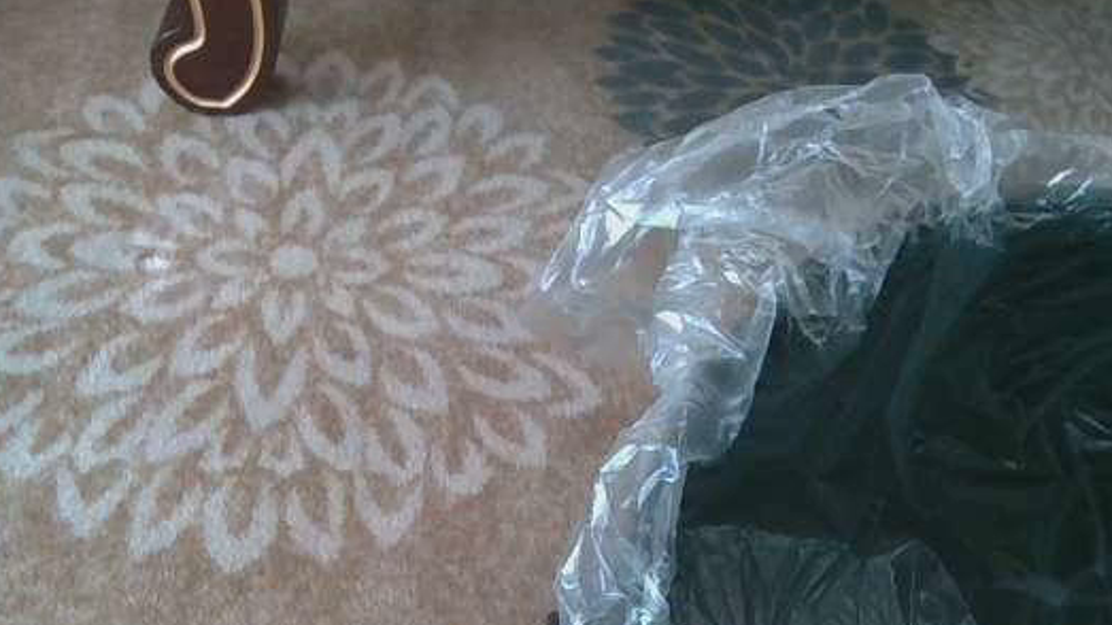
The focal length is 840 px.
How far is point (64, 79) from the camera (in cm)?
62.3
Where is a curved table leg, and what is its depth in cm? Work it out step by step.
Pixel: (213, 56)
Edges: (166, 11), (285, 6)
Apparent span = √((285 − 166)² + (11 − 6)²) = 119 px
Real span ≈ 8.3 cm
Depth = focal length × real span / apparent span = 840 × 8.3 / 119 = 58.6 cm
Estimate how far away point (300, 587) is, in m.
0.455
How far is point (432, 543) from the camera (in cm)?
47.9
